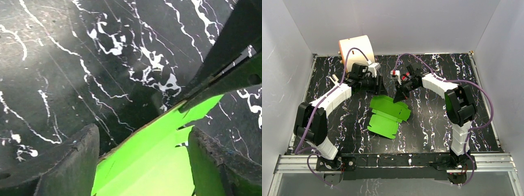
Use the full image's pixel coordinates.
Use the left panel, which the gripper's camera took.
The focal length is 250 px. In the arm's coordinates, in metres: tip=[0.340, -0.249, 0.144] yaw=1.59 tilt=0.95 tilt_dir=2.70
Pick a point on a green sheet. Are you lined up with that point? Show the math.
Green sheet: pixel (148, 188)
Where the gripper would land if lowered vertically: (77, 108)
Gap right in the picture ≈ 0.077 m
Gap up in the picture ≈ -0.095 m
Picture right, in the arm's axes = (cos(yaw), sin(yaw)) = (cos(1.59), sin(1.59)) = (-0.019, 1.000)
Picture up, in the arm's axes = (-sin(yaw), cos(yaw)) = (-1.000, -0.019)
Move = gap right * picture right + gap up * picture up = 0.077 * (-0.019, 1.000) + (-0.095) * (-1.000, -0.019) = (0.094, 0.079) m
Target = tip + move = (0.340, -0.249) + (0.094, 0.079) = (0.434, -0.170) m
Distance to move = sqrt(0.094^2 + 0.079^2) = 0.123 m
Lined up (within 0.02 m)? 0.123 >= 0.02, so no
